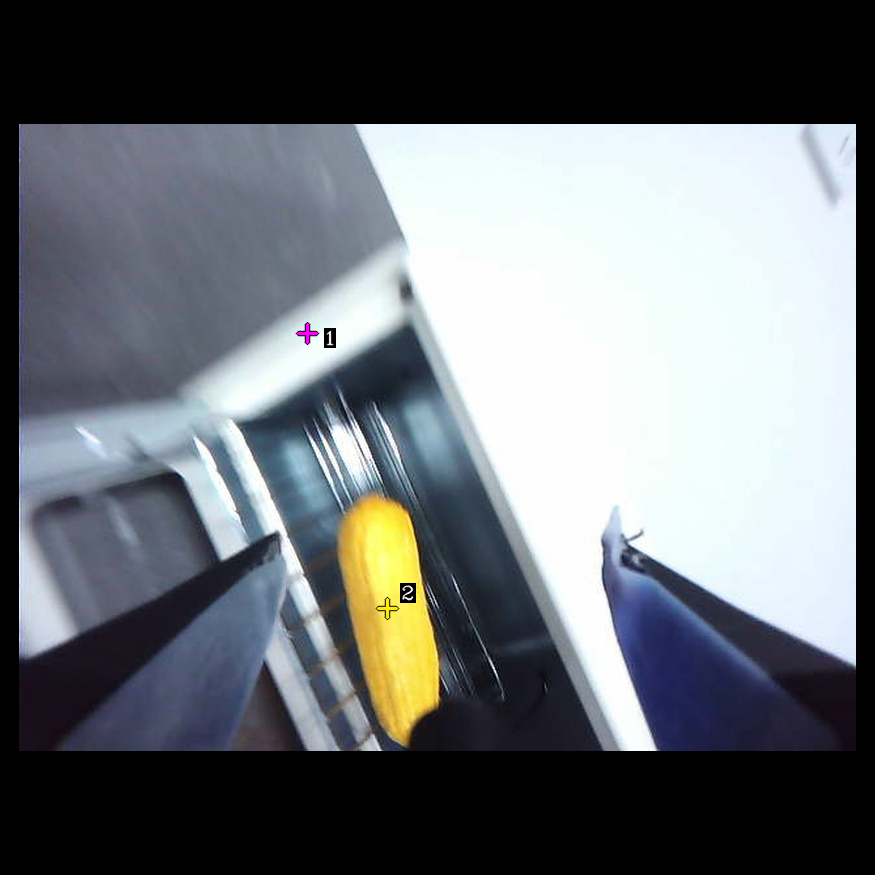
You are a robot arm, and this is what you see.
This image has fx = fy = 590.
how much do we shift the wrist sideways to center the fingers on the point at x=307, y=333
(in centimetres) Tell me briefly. Estimate: 7.5 cm to the left.
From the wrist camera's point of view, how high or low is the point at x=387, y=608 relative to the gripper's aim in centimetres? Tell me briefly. 12.6 cm down relative to the gripper axis.
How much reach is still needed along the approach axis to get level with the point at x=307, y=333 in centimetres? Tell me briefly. 19.9 cm forward.
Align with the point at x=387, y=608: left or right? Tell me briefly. My answer: left.
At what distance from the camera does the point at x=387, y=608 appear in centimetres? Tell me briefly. Roughly 31.3 cm from the viewpoint.
